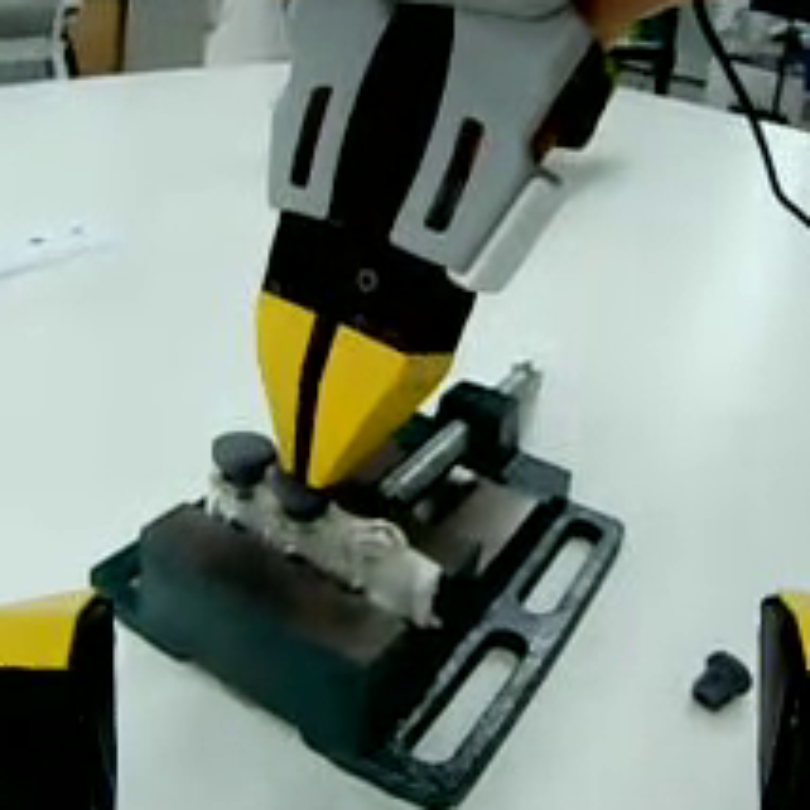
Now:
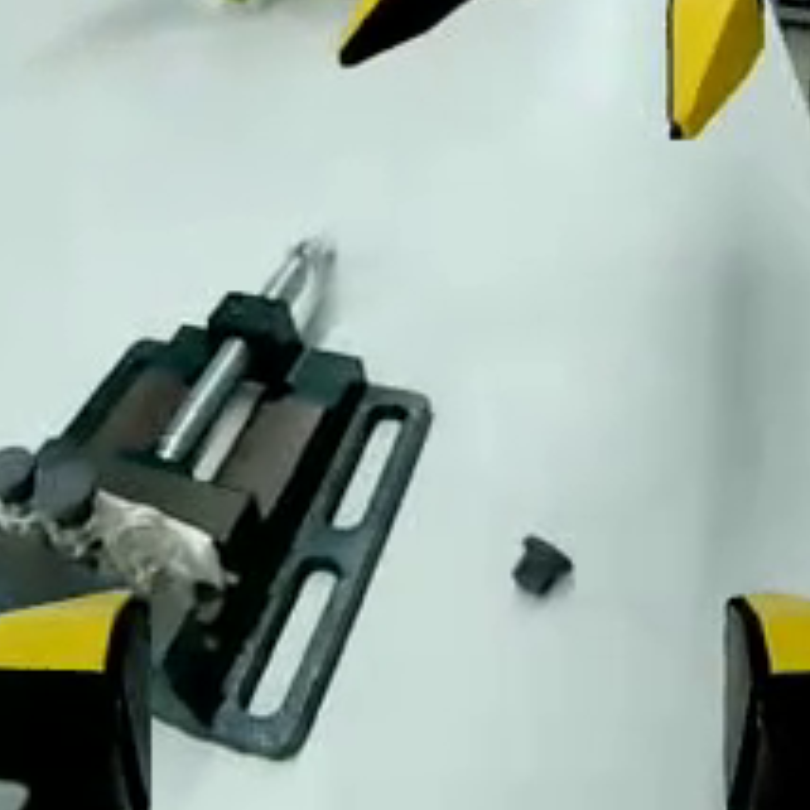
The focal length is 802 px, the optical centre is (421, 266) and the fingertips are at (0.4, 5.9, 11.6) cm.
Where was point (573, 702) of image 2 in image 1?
[730, 806]
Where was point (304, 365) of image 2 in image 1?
[519, 465]
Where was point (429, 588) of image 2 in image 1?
[603, 686]
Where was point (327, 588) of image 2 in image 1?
[509, 663]
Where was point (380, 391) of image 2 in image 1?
[580, 508]
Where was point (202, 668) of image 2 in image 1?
[388, 697]
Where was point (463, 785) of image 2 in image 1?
out of view
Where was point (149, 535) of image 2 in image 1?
[379, 550]
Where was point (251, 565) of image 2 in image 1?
[452, 617]
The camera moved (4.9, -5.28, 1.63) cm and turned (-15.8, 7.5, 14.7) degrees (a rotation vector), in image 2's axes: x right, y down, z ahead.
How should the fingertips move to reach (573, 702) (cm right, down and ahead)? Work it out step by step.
Same point in image 1: (730, 806)
Lens distortion: too large to triangulate
Estimated depth ~ 20.9 cm
Right of the camera ~ 4.5 cm
Down from the camera ~ 12.9 cm
Offset = (right, down, depth) - fingertips = (4.5, 12.9, 20.9) - (0.4, 5.9, 11.6) = (4.1, 7.0, 9.3) cm
Between the fingers? no
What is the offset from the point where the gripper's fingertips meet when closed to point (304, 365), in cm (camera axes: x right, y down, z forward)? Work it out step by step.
Same point in image 1: (519, 465)
Lens distortion: small
Without the rotation = (519, 465) rotated by (15.8, -7.5, -14.7) degrees = (431, 224)
Shift in y = 224 - 365 = -141 px
Pixels from centre = 224 - 266 = -42 px
Depth = (focal length * move down - pixels from centre * move ahead) / shift = (802 * (-5.28) - (-42) * 1.63) / (-141) = (-4234.56 - (-68.46)) / (-141) = -4166.1 / (-141) = 29.5 cm
Right of the camera = (x - centre x) * depth / focal length = (304 - 421) * 29.5 / 802 = -4.3 cm
Down from the camera = (y - centre y) * depth / focal length = (365 - 266) * 29.5 / 802 = 3.6 cm
Offset = (right, down, depth) - fingertips = (-4.3, 3.6, 29.5) - (0.4, 5.9, 11.6) = (-4.7, -2.3, 17.9) cm
Between the fingers? no
